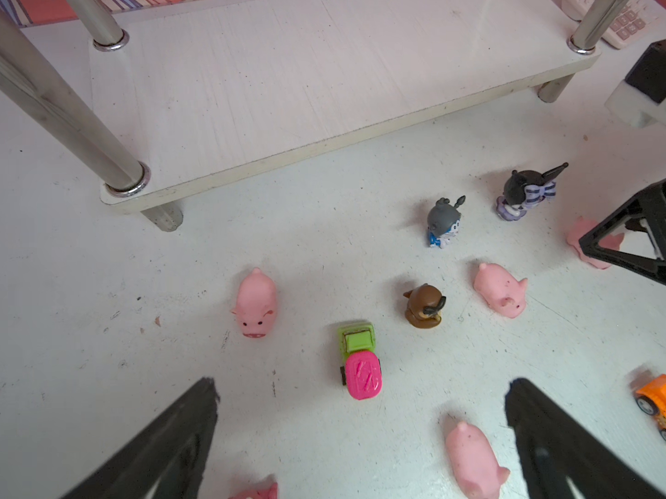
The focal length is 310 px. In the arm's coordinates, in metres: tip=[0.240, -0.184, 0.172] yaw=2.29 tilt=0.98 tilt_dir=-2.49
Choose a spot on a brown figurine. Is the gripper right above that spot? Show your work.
Brown figurine: pixel (427, 300)
Where the gripper would land: (340, 402)
Offset right in the picture: about 0.062 m
Offset up in the picture: about 0.062 m
Picture right, in the arm's axes = (cos(yaw), sin(yaw)) = (cos(2.29), sin(2.29)) = (-0.659, 0.752)
Picture up, in the arm's axes = (-sin(yaw), cos(yaw)) = (-0.752, -0.659)
Move = offset right * picture right + offset up * picture up = 0.062 * (-0.659, 0.752) + 0.062 * (-0.752, -0.659) = (-0.087, 0.006) m
Target = tip + move = (0.240, -0.184) + (-0.087, 0.006) = (0.153, -0.178) m
Length of the move = sqrt((-0.087)^2 + 0.006^2) = 0.087 m
Lined up (within 0.02 m)? 0.087 >= 0.02, so no
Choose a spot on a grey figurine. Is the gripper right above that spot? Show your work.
Grey figurine: pixel (443, 220)
Where the gripper would land: (340, 402)
Offset right in the picture: about 0.083 m
Offset up in the picture: about 0.128 m
Picture right, in the arm's axes = (cos(yaw), sin(yaw)) = (cos(2.29), sin(2.29)) = (-0.659, 0.752)
Picture up, in the arm's axes = (-sin(yaw), cos(yaw)) = (-0.752, -0.659)
Move = offset right * picture right + offset up * picture up = 0.083 * (-0.659, 0.752) + 0.128 * (-0.752, -0.659) = (-0.151, -0.022) m
Target = tip + move = (0.240, -0.184) + (-0.151, -0.022) = (0.089, -0.206) m
Length of the move = sqrt((-0.151)^2 + (-0.022)^2) = 0.153 m
Lined up (within 0.02 m)? 0.153 >= 0.02, so no
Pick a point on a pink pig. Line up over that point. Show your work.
Pink pig: pixel (497, 287)
Where the gripper would land: (340, 402)
Offset right in the picture: about 0.129 m
Offset up in the picture: about 0.079 m
Picture right, in the arm's axes = (cos(yaw), sin(yaw)) = (cos(2.29), sin(2.29)) = (-0.659, 0.752)
Picture up, in the arm's axes = (-sin(yaw), cos(yaw)) = (-0.752, -0.659)
Move = offset right * picture right + offset up * picture up = 0.129 * (-0.659, 0.752) + 0.079 * (-0.752, -0.659) = (-0.144, 0.045) m
Target = tip + move = (0.240, -0.184) + (-0.144, 0.045) = (0.096, -0.139) m
Length of the move = sqrt((-0.144)^2 + 0.045^2) = 0.151 m
Lined up already (within 0.02 m)? 0.151 >= 0.02, so no
